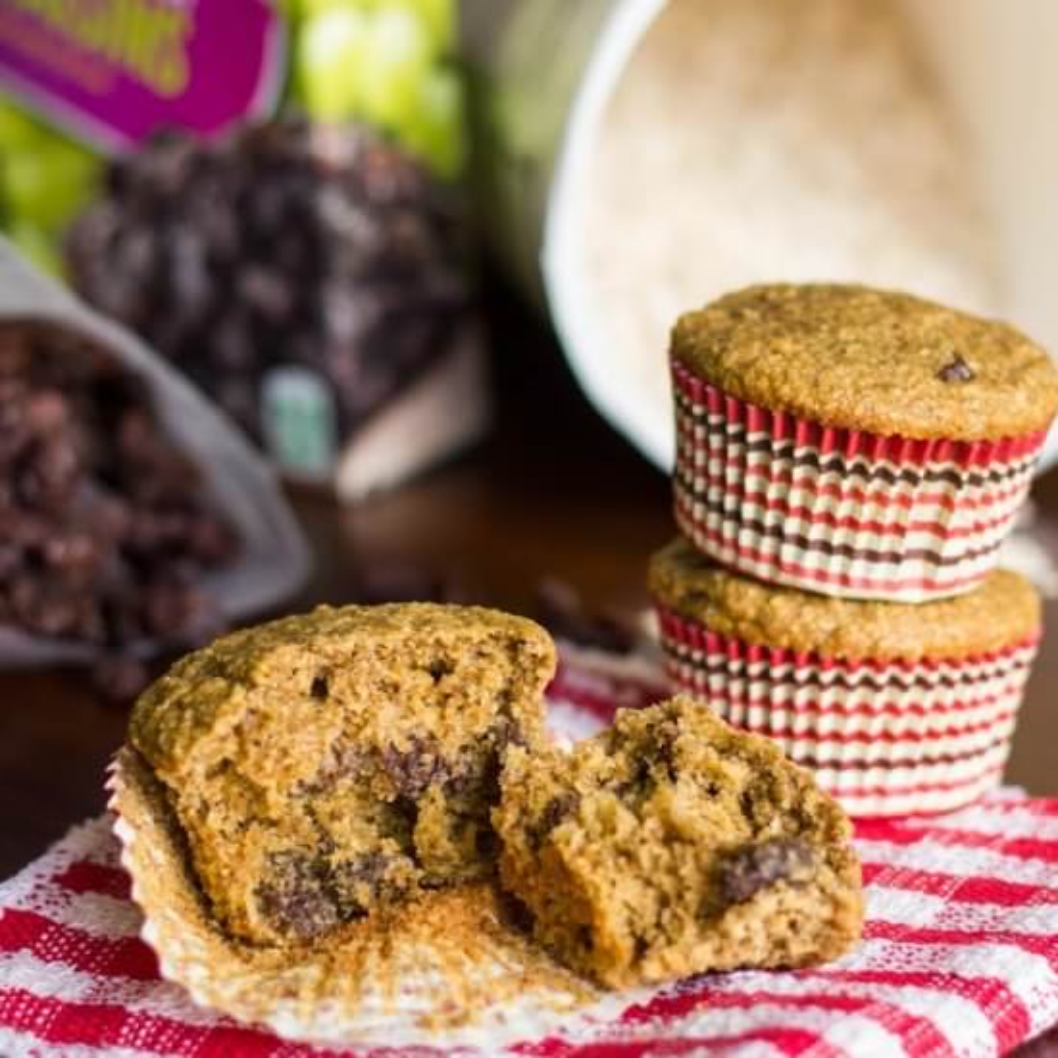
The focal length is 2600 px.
(1) How wide do my fingers need to spread to hold the muffin @ column 341, row 758 (inches)? Just the number.
Solution: 2.5
(2) Let me know the depth of the muffin @ column 341, row 758. Give it in inches. Just the number.
Solution: 15.9
(3) Actual length of the muffin top @ column 306, row 653, please. Give it in inches. Just the number.
Solution: 2.5
